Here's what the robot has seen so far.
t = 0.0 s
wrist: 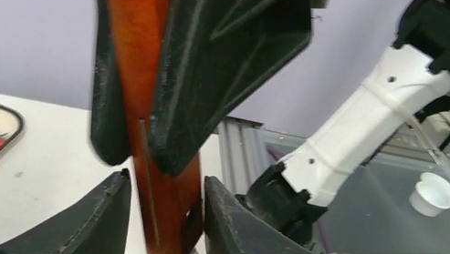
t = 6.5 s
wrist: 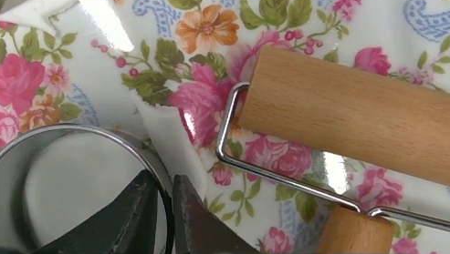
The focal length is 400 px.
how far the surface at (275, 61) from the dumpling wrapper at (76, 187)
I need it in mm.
95
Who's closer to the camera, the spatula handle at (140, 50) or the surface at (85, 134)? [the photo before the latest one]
spatula handle at (140, 50)
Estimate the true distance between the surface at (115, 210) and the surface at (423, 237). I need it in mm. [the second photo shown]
128
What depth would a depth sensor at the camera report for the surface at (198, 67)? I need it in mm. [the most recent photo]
164
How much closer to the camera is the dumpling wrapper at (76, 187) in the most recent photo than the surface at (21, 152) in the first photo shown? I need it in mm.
416
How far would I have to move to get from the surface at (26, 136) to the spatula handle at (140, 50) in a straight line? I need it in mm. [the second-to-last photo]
584
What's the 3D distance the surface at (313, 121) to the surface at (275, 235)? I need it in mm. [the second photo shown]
56
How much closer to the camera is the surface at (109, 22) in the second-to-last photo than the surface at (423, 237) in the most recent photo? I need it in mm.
61
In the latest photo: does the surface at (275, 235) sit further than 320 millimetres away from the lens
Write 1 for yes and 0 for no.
0
